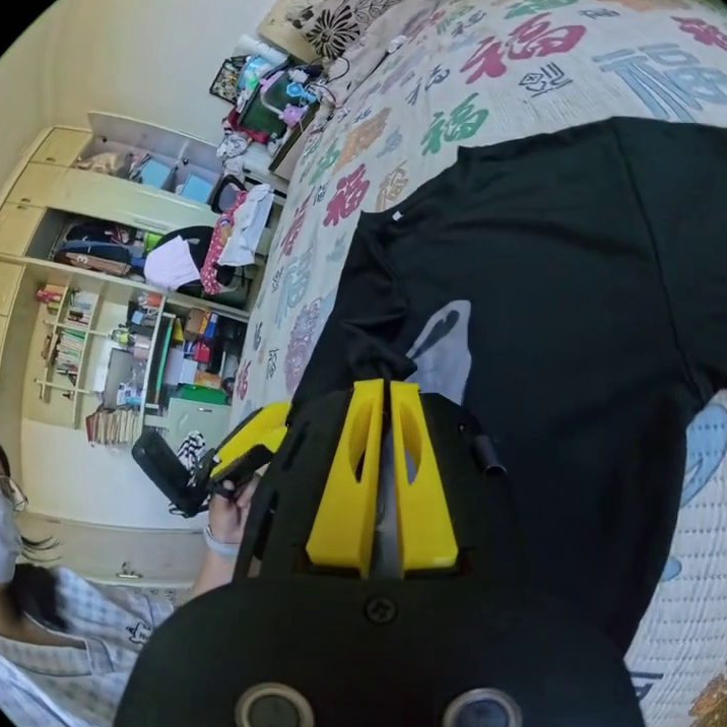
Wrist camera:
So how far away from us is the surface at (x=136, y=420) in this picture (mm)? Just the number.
1652
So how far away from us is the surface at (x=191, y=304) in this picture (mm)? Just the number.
1874
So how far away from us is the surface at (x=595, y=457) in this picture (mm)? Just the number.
108
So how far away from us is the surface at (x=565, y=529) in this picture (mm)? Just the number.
109
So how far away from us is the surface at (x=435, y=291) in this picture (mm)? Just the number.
224
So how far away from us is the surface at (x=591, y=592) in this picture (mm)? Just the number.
84
